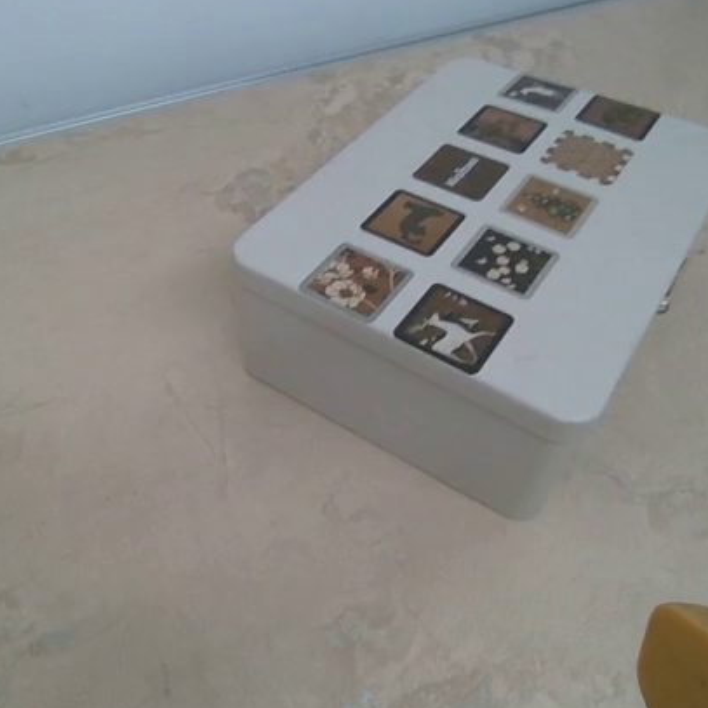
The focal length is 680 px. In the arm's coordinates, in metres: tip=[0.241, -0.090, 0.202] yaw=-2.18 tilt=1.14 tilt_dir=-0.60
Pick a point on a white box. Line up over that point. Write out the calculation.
White box: pixel (489, 310)
Spot straight below the gripper: below the picture
Error right in the picture: about 0.077 m
Error up in the picture: about 0.182 m
Picture right, in the arm's axes = (cos(yaw), sin(yaw)) = (cos(-2.18), sin(-2.18)) = (-0.572, -0.820)
Picture up, in the arm's axes = (-sin(yaw), cos(yaw)) = (0.820, -0.572)
Move = error right * picture right + error up * picture up = 0.077 * (-0.572, -0.820) + 0.182 * (0.820, -0.572) = (0.105, -0.167) m
Target = tip + move = (0.241, -0.090) + (0.105, -0.167) = (0.346, -0.257) m
Length of the move = sqrt(0.105^2 + (-0.167)^2) = 0.197 m
Lined up before moving (within 0.02 m)? 0.197 >= 0.02, so no
